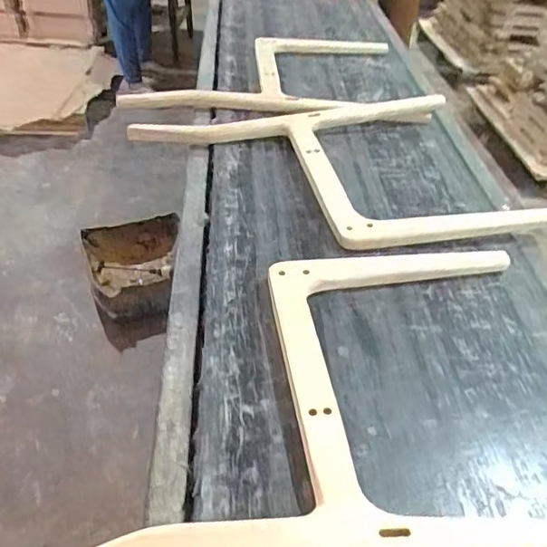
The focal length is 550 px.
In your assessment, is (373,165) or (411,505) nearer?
(411,505)

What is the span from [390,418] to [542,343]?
1.000 ft

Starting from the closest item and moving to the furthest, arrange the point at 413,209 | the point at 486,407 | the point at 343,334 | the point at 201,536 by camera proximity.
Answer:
the point at 201,536
the point at 486,407
the point at 343,334
the point at 413,209

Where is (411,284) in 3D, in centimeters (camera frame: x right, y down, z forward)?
(23.7, 1.9, 95.3)

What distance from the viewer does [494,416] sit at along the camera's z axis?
75.1 centimetres

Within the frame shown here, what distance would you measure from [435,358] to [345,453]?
0.246 metres

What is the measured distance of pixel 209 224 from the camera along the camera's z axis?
1.036 meters

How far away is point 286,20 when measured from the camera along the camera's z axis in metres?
2.198

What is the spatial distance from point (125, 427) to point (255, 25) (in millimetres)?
1489

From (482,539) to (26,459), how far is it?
119.7cm

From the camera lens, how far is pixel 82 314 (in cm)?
183.6

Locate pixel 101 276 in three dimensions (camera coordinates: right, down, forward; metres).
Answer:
(-0.572, 0.011, 1.848)

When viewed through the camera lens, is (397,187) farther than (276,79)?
No

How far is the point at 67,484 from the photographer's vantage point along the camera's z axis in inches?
53.77

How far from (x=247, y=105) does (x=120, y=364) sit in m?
0.847

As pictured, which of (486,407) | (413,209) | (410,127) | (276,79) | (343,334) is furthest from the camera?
(276,79)

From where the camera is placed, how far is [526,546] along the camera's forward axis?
59.9 cm

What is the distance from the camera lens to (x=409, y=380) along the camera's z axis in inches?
31.13

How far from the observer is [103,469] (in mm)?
1387

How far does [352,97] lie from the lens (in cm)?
157.6

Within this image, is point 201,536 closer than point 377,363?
Yes

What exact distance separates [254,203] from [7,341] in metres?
1.034

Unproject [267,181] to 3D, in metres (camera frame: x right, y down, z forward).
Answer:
(-0.013, -0.197, 1.189)
